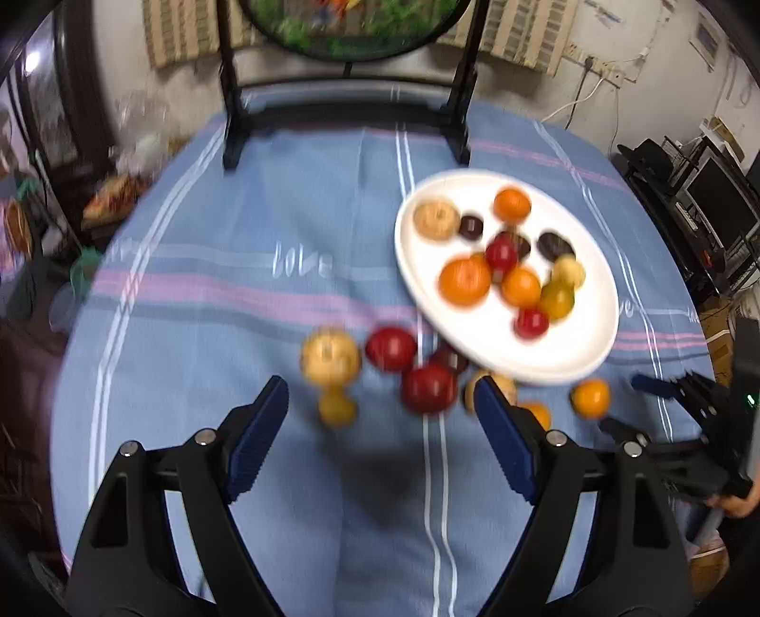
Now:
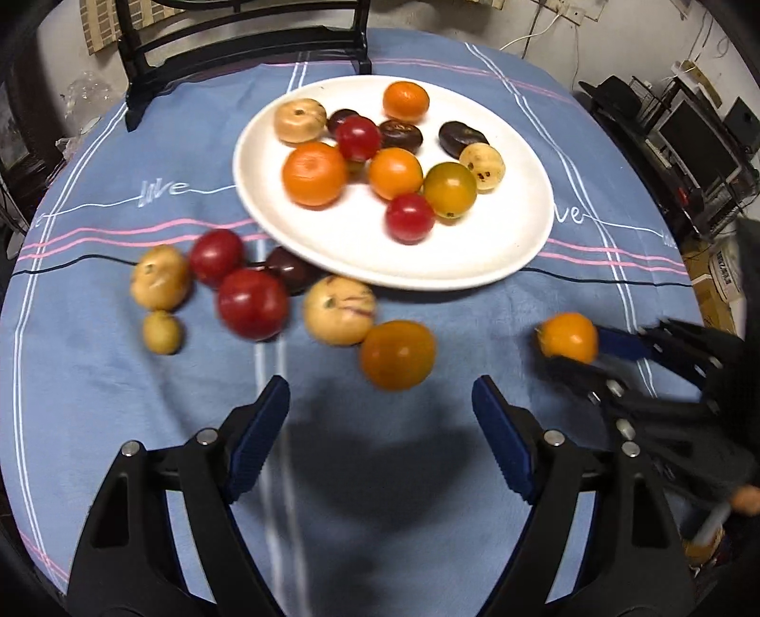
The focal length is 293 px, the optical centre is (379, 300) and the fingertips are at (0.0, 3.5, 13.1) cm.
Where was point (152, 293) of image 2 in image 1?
[334, 376]
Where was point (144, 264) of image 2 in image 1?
[318, 346]
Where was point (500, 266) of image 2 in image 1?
[588, 362]
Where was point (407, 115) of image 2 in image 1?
[515, 219]
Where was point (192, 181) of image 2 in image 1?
[334, 254]
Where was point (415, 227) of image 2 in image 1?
[536, 332]
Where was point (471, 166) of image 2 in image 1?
[566, 279]
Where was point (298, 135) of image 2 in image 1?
[438, 234]
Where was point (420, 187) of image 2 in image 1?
[539, 299]
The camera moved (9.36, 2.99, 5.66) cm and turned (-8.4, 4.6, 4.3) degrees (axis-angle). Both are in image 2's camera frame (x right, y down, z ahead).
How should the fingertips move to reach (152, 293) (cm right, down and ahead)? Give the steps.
In image 1: (334, 376)
Lens distortion: too large to triangulate
Depth by eye ≈ 13.9 cm
Right of the camera ≈ -13.9 cm
Down from the camera ≈ -0.5 cm
Offset = (right, down, depth) - fingertips = (-13.9, -0.5, 13.9) - (0.0, 3.5, 13.1) = (-13.9, -4.0, 0.8) cm
Between the fingers? no
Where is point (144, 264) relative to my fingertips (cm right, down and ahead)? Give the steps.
In image 1: (318, 346)
Lens distortion: too large to triangulate
Depth by eye ≈ 14.2 cm
Right of the camera ≈ -15.1 cm
Down from the camera ≈ -2.4 cm
Offset = (right, down, depth) - fingertips = (-15.1, -2.4, 14.2) - (0.0, 3.5, 13.1) = (-15.1, -5.9, 1.1) cm
Between the fingers? no
